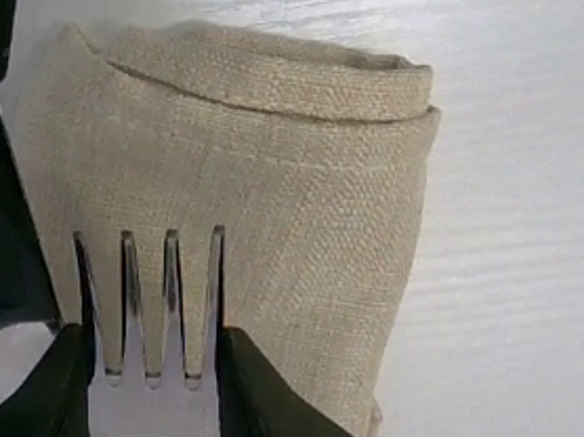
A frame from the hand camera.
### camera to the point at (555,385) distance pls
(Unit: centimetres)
21.7 centimetres

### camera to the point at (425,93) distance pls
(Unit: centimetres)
17.1 centimetres

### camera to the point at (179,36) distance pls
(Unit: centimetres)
16.4 centimetres

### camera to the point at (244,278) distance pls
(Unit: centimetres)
16.6 centimetres

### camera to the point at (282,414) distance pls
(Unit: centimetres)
10.5 centimetres

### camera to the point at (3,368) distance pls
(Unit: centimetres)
15.4 centimetres

